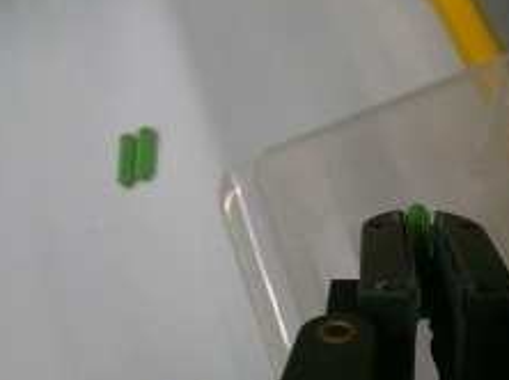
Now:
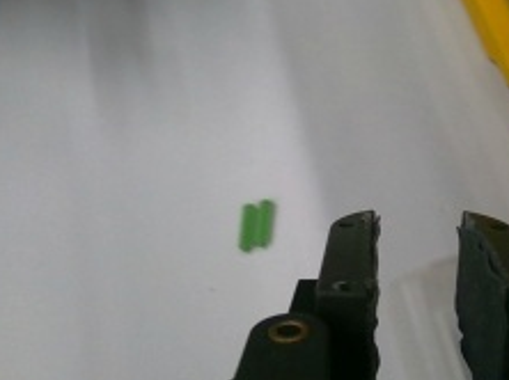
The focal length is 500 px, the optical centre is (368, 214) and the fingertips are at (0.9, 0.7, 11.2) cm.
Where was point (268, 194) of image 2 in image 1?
[147, 120]
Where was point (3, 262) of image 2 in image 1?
out of view
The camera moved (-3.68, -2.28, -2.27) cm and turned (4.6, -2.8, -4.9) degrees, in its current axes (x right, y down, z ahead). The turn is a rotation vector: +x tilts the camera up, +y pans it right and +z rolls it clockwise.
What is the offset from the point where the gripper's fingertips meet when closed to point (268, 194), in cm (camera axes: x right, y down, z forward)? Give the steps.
Match in image 1: (147, 120)
Lens distortion: small
With the camera's turn undone = (147, 120) rotated by (-4.6, 2.8, 4.9) degrees = (185, 146)
Parallax in x = 185 − 268 = -83 px
Pixels from centre = 185 − 368 = -183 px
Depth = (focal length × move right − pixels from centre × move ahead) ÷ parallax = (500 × (-3.68) − (-183) × (-2.27)) ÷ (-83) = (-1840 − 415.41) ÷ (-83) = -2255.41 ÷ (-83) = 27.2 cm
Right of the camera = (x − centre x) × depth ÷ focal length = (268 − 368) × 27.2 ÷ 500 = -5.4 cm
Down from the camera = (y − centre y) × depth ÷ focal length = (194 − 214) × 27.2 ÷ 500 = -1.1 cm
Offset = (right, down, depth) − fingertips = (-5.4, -1.1, 27.2) − (0.9, 0.7, 11.2) = (-6.3, -1.8, 16.0) cm
Between the fingers? no
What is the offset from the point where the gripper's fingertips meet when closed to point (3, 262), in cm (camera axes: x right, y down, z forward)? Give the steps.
Match in image 1: out of view, so can't triangulate
Depth ≈ 27.0 cm
Right of the camera ≈ -19.9 cm
Down from the camera ≈ 2.6 cm
Offset = (right, down, depth) − fingertips = (-19.9, 2.6, 27.0) − (0.9, 0.7, 11.2) = (-20.8, 1.9, 15.8) cm
Between the fingers? no
